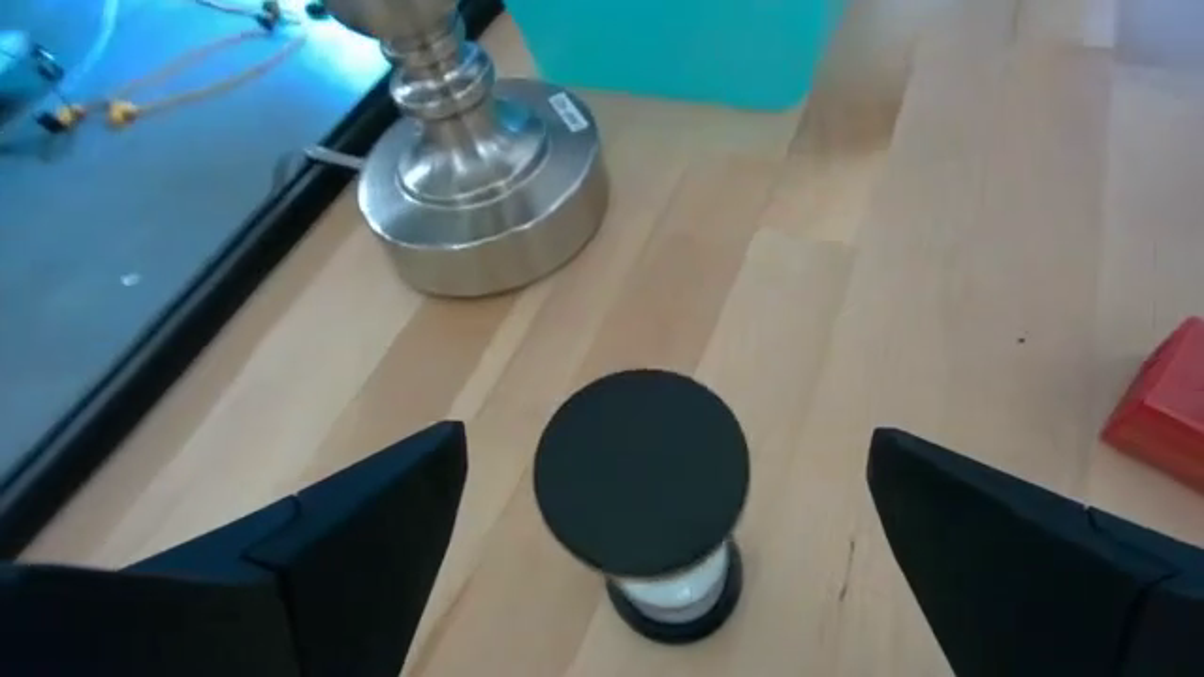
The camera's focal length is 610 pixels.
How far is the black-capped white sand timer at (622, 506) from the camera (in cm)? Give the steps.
Physical size ~ 4.2 cm
Endpoints: (540, 506), (742, 506)
Size in pixels = 742 - 540 = 202 px
Depth = focal length * physical size / size in pixels = 610 * 4.2 / 202 = 12.7 cm
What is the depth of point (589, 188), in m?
0.293
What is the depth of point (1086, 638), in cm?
6.3
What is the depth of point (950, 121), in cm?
31.2
